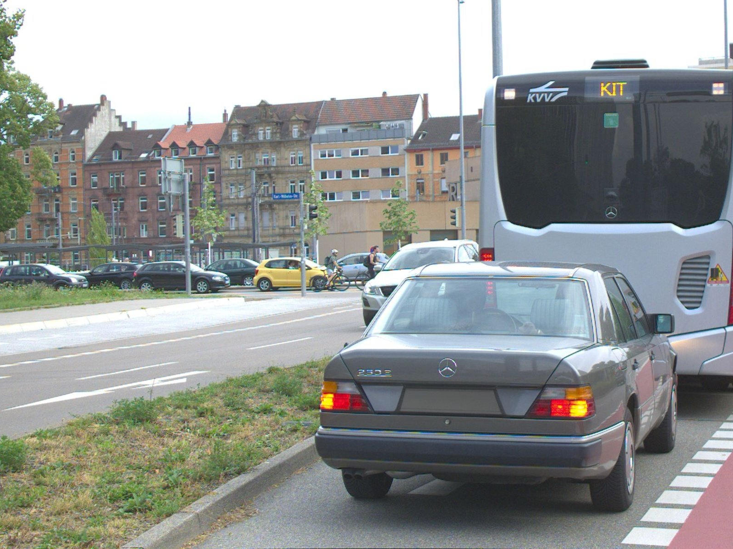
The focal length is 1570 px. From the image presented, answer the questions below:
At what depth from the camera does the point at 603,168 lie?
14.2 meters

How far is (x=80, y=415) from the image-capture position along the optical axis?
49.4 ft

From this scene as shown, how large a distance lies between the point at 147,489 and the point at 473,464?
2231 millimetres

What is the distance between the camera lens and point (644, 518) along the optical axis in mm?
9047

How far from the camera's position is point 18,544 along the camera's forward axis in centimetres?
759

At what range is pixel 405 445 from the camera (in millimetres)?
8336

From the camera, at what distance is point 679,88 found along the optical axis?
1410 cm

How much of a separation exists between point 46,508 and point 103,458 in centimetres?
212

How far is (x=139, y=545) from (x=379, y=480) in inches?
58.7

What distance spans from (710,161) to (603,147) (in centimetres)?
97

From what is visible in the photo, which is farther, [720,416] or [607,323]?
[720,416]

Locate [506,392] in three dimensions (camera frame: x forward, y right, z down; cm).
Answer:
(824, 73, 62)

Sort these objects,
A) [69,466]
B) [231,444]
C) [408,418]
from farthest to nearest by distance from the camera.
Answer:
[231,444] > [69,466] > [408,418]

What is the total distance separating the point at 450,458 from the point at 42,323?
27476 mm

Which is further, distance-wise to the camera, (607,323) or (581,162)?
(581,162)

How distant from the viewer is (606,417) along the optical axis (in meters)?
8.17

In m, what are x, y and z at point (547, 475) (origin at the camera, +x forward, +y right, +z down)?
(8.15, 0.94, 1.04)

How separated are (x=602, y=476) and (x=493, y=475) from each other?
22.3 inches

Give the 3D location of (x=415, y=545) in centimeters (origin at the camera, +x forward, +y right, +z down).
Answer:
(817, 26, 140)

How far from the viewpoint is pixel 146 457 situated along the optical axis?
36.2 ft

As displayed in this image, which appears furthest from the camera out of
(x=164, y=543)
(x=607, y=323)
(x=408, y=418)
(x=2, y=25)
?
(x=2, y=25)

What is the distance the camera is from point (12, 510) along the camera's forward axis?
8.66m

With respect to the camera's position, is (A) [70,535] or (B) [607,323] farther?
(B) [607,323]
